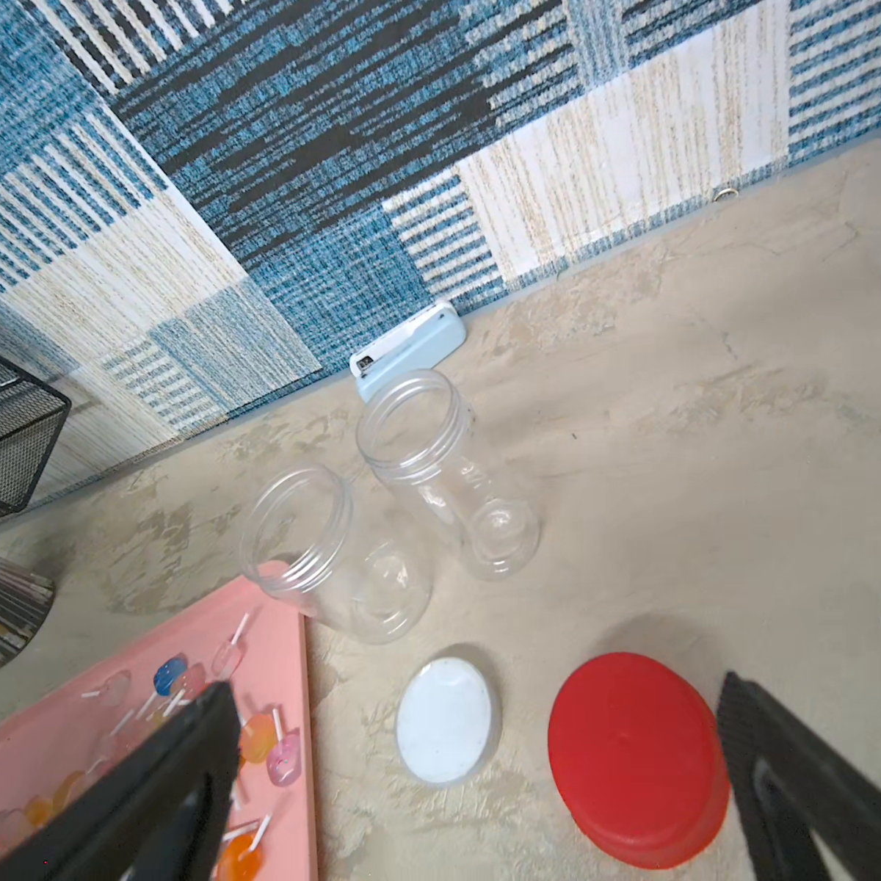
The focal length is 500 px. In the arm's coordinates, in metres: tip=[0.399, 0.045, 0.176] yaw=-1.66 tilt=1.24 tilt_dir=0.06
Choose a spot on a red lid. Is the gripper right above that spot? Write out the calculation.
Red lid: pixel (633, 755)
Where the gripper would land: (626, 820)
Error right in the image: about 0.006 m
Error up in the image: about 0.020 m
Image right, in the arm's axes = (cos(yaw), sin(yaw)) = (cos(-1.66), sin(-1.66)) = (-0.089, -0.996)
Image up, in the arm's axes = (-sin(yaw), cos(yaw)) = (0.996, -0.089)
Move = error right * image right + error up * image up = 0.006 * (-0.089, -0.996) + 0.020 * (0.996, -0.089) = (0.019, -0.008) m
Target = tip + move = (0.399, 0.045) + (0.019, -0.008) = (0.418, 0.037) m
Distance to move = sqrt(0.019^2 + (-0.008)^2) = 0.021 m
Lined up (within 0.02 m)? 0.021 >= 0.02, so no
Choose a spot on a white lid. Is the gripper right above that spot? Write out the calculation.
White lid: pixel (444, 720)
Where the gripper would land: (626, 820)
Error right in the image: about -0.087 m
Error up in the image: about 0.044 m
Image right, in the arm's axes = (cos(yaw), sin(yaw)) = (cos(-1.66), sin(-1.66)) = (-0.089, -0.996)
Image up, in the arm's axes = (-sin(yaw), cos(yaw)) = (0.996, -0.089)
Move = error right * image right + error up * image up = -0.087 * (-0.089, -0.996) + 0.044 * (0.996, -0.089) = (0.052, 0.083) m
Target = tip + move = (0.399, 0.045) + (0.052, 0.083) = (0.451, 0.128) m
Distance to move = sqrt(0.052^2 + 0.083^2) = 0.098 m
Lined up (within 0.02 m)? 0.098 >= 0.02, so no
